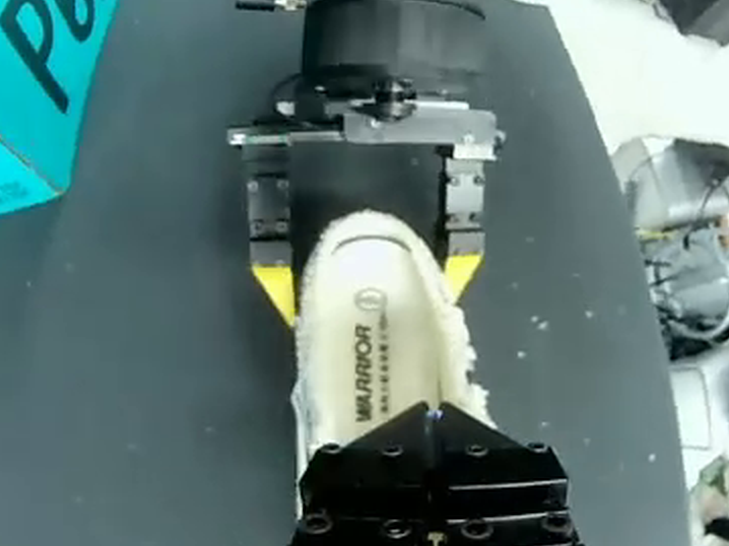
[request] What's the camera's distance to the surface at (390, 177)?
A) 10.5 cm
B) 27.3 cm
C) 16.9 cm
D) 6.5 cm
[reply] B) 27.3 cm
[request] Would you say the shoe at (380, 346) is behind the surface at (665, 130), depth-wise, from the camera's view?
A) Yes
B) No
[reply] B) No
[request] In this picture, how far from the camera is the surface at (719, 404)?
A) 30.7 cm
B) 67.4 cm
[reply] B) 67.4 cm
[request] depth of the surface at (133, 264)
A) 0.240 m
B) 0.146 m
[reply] A) 0.240 m
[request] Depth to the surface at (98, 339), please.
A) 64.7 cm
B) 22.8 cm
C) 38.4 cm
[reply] B) 22.8 cm
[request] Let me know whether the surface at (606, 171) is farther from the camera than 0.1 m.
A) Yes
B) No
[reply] A) Yes
